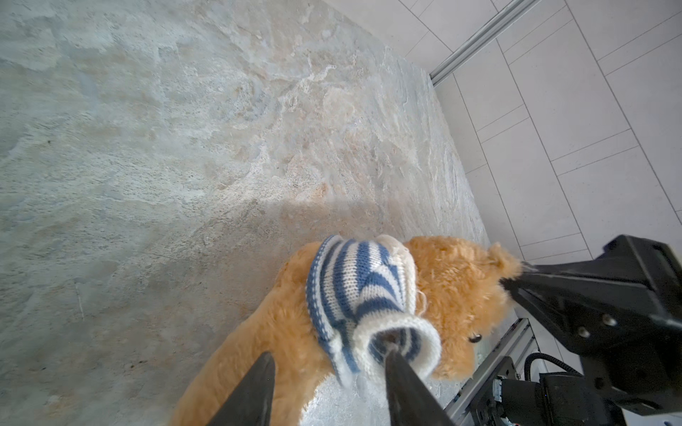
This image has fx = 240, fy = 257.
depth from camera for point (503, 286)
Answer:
18.6 centimetres
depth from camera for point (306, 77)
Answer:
36.5 centimetres
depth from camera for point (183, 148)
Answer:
22.4 centimetres
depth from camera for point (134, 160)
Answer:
19.7 centimetres
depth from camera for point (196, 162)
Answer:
22.8 centimetres
